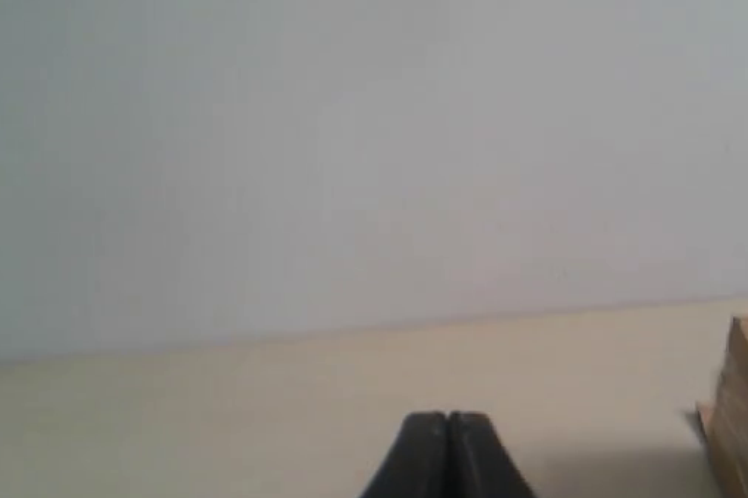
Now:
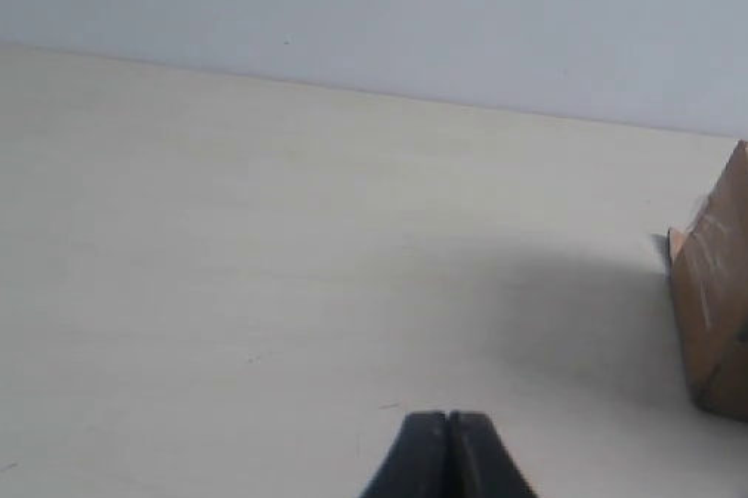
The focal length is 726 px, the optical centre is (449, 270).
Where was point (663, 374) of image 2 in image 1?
out of view
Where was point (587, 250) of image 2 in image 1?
[622, 440]
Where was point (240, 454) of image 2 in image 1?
out of view
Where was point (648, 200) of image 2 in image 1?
[671, 377]
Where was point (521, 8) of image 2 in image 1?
[513, 226]
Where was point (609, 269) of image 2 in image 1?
[647, 456]
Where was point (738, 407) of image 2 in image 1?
out of view
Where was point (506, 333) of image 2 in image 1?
out of view
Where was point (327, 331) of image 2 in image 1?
out of view
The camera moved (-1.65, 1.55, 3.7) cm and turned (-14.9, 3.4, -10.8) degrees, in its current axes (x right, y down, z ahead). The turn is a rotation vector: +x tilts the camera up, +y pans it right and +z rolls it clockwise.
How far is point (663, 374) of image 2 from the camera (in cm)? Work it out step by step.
Same point in image 1: out of view, so can't triangulate
Depth by eye ≈ 41.7 cm
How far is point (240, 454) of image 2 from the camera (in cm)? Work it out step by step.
Same point in image 1: out of view, so can't triangulate
Depth by eye ≈ 32.5 cm
